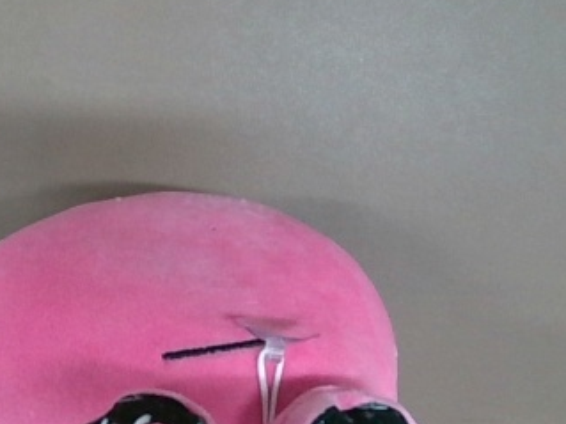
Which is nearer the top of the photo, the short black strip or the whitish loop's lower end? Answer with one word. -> Strip
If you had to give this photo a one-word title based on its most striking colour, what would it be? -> Pink
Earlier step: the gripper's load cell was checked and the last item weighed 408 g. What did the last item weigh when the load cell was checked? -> 408 g
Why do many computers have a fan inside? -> A fan moves air over the hot parts so they don't overheat.
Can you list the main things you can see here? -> Pink rounded object, black strip, whitish loop, plain grey-brown surface
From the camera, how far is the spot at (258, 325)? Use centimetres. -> The distance between the lens and the spot at (258, 325) is 21.4 cm.
